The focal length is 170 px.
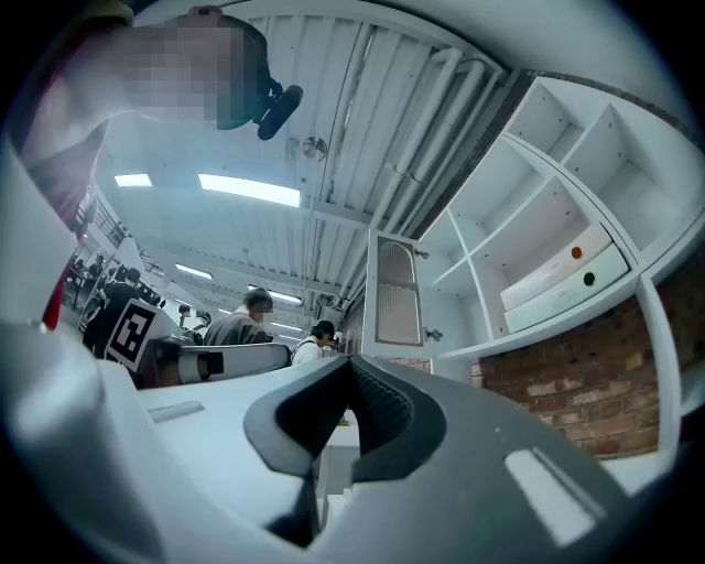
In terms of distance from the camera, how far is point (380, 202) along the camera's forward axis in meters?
1.440

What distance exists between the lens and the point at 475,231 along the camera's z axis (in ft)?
2.254

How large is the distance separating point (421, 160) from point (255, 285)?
3874 millimetres

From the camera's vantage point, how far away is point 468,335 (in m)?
0.699

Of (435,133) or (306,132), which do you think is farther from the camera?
(306,132)

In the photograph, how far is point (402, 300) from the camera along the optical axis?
72.2 centimetres

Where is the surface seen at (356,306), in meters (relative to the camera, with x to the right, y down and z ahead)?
(0.068, 0.606, 3.331)

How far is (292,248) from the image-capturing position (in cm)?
268.6

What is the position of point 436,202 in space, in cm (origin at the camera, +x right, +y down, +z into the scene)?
(76.4, -68.3, 135.3)

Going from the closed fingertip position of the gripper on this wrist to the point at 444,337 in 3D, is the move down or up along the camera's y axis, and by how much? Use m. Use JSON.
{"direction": "down", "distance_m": 0.220}

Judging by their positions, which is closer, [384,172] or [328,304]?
[384,172]

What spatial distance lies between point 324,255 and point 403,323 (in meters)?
2.268

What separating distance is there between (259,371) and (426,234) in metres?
0.961

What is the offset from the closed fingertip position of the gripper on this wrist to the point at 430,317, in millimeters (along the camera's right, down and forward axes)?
(357, 133, 597)

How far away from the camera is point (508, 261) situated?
529mm

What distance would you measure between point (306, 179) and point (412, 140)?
1171 millimetres

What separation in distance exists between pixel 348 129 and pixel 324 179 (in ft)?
1.888

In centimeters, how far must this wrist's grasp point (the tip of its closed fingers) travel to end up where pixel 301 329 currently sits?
421.4

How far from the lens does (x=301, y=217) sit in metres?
2.133

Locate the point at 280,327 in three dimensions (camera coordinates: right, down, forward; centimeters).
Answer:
(-179.9, 126.1, 384.0)

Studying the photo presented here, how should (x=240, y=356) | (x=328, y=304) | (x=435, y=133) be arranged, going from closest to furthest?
(x=240, y=356), (x=435, y=133), (x=328, y=304)

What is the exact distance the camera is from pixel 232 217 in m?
2.166

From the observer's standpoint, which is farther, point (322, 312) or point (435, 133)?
point (322, 312)

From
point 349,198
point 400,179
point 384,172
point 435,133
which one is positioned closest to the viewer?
point 435,133

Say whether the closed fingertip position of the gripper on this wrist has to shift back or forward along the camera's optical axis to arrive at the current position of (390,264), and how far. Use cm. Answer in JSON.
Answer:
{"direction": "forward", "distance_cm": 70.4}

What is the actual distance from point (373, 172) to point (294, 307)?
335.4 centimetres

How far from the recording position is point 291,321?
381.7 cm
